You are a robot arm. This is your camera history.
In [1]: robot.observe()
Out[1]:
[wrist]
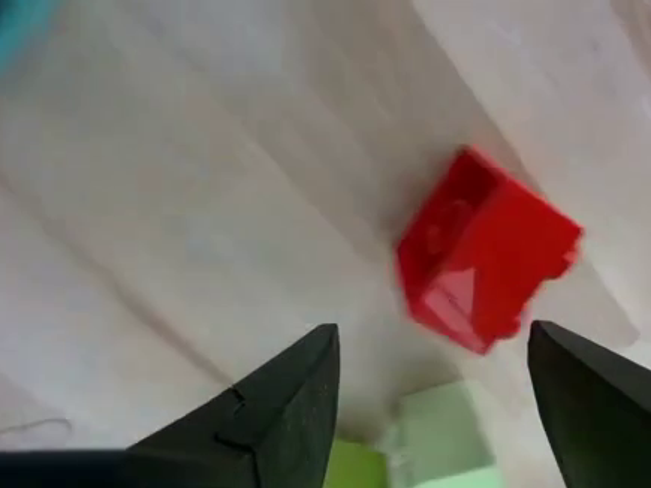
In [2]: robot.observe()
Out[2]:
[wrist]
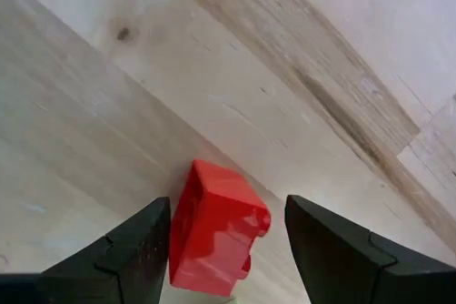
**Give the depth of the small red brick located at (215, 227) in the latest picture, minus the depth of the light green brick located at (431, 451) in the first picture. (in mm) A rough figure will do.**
-36 millimeters

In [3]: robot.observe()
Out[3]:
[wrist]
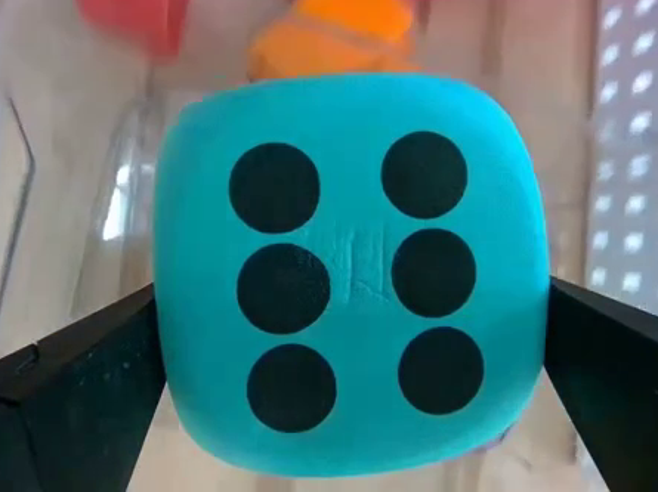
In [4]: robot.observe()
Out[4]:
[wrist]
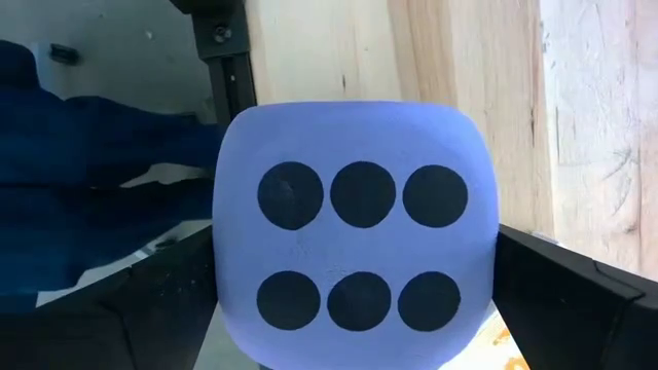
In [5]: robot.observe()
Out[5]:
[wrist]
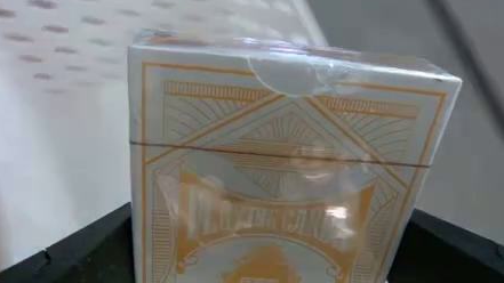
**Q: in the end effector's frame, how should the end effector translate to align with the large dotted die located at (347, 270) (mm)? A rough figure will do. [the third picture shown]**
5 millimeters left, 15 millimeters up

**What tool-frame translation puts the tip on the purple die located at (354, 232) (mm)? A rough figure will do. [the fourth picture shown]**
4 millimeters left, 13 millimeters up, 18 millimeters back

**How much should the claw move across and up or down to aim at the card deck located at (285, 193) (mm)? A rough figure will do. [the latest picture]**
2 millimeters right, 16 millimeters up

